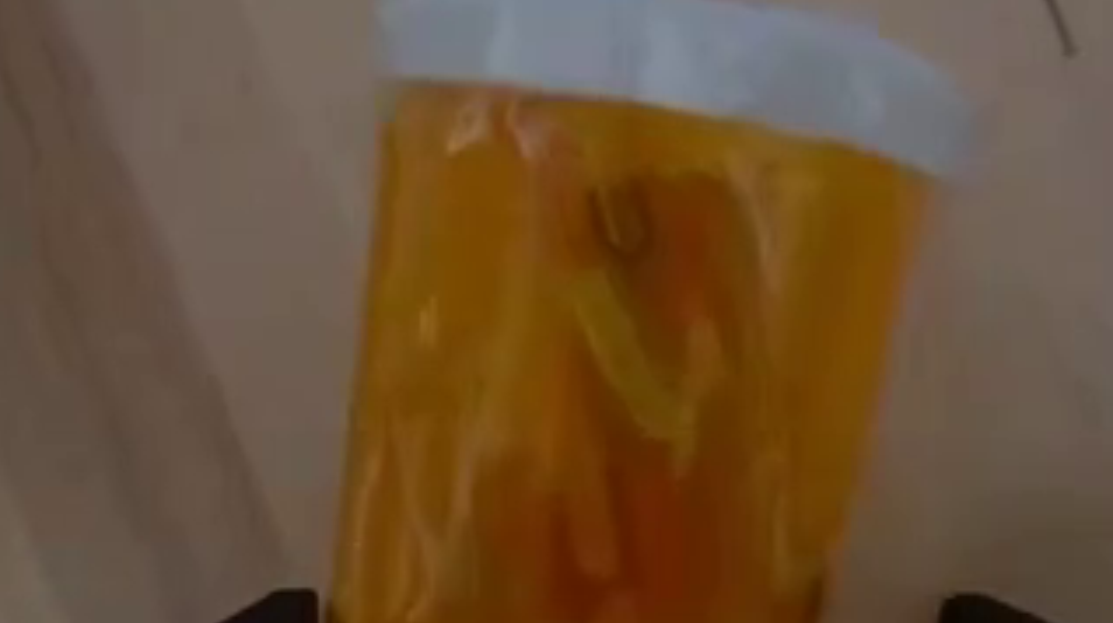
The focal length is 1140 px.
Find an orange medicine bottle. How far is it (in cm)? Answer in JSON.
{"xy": [614, 446], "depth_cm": 8.5}
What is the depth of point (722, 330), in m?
0.085
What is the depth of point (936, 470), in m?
0.112
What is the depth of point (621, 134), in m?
0.082
